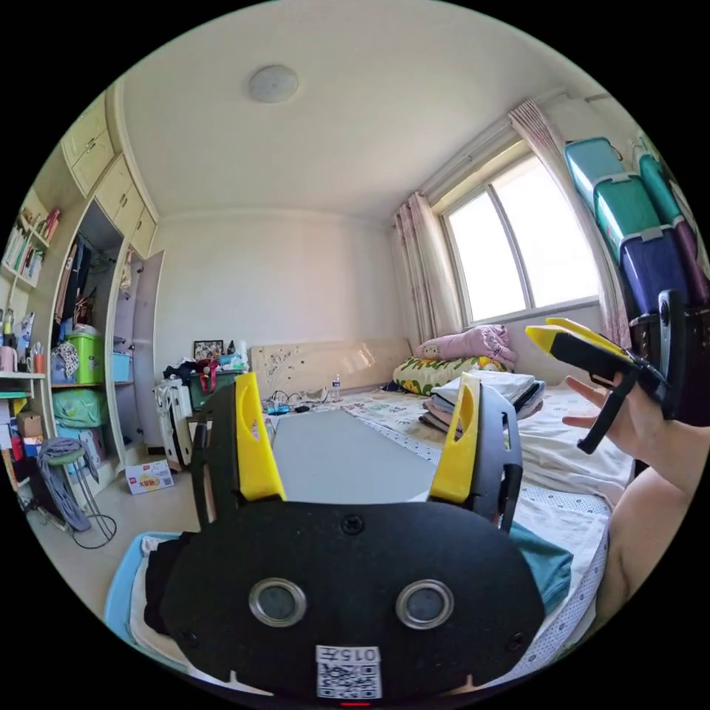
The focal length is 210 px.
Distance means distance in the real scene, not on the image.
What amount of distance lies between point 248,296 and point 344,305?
1142 mm

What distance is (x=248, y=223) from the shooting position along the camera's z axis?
2081mm

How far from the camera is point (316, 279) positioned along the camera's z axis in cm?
240.4

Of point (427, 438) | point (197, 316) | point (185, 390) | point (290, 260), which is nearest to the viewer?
point (427, 438)

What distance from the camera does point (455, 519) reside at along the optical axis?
44mm

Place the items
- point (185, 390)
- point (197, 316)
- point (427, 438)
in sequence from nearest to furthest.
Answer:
point (427, 438)
point (185, 390)
point (197, 316)

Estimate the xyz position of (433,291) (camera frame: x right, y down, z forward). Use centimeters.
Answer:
(85.7, -77.2, 214.3)

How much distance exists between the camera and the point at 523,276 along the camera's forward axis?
1.424 meters

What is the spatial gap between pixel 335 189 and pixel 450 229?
1.513 m

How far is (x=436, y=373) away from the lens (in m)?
1.544

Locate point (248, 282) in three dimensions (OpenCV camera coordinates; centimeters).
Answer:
(-123.7, -89.2, 208.0)

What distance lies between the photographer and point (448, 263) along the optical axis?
209.5 cm

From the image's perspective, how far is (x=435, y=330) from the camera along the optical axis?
86.45 inches

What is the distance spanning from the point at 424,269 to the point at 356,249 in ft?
3.375

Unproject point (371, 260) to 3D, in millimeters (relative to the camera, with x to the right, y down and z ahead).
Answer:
(210, -1418, 2728)

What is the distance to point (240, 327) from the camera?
2.026 metres

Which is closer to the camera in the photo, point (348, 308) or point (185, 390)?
point (185, 390)

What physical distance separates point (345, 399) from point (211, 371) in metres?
1.240

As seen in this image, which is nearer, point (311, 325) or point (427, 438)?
point (427, 438)

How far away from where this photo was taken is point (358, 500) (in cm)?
38.4

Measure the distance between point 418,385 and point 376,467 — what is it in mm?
1239

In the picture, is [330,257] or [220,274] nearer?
[220,274]

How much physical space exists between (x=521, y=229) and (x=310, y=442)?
93.97 inches
